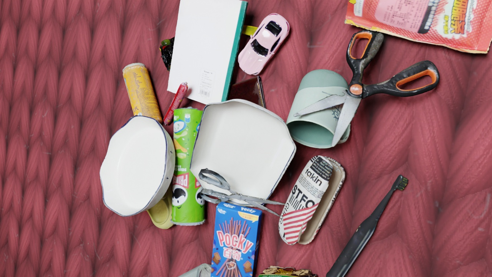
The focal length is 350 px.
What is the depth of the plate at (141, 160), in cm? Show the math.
Opposite edges: (134, 115), (134, 215)
Real span across the line of sight ≈ 20.3 cm
Span in pixels = 215 − 115 = 100 px
Distance from the camera = focal length × real span / span in pixels = 350 × 20.3 / 100 = 71.0 cm
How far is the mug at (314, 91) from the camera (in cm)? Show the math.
Opposite edges: (326, 69), (304, 145)
Real span across the line of sight ≈ 12.8 cm
Span in pixels = √((326 − 304)² + (145 − 69)²) = 79 px
Distance from the camera = focal length × real span / span in pixels = 350 × 12.8 / 79 = 56.7 cm
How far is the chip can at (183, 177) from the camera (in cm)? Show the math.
Opposite edges: (188, 107), (187, 226)
Real span across the line of sight ≈ 24.5 cm
Span in pixels = √((188 − 187)² + (226 − 107)²) = 119 px
Distance from the camera = focal length × real span / span in pixels = 350 × 24.5 / 119 = 72.1 cm
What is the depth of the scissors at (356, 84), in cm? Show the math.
Opposite edges: (294, 115), (439, 73)
Real span across the line of sight ≈ 22.2 cm
Span in pixels = √((439 − 294)² + (115 − 73)²) = 151 px
Distance from the camera = focal length × real span / span in pixels = 350 × 22.2 / 151 = 51.5 cm
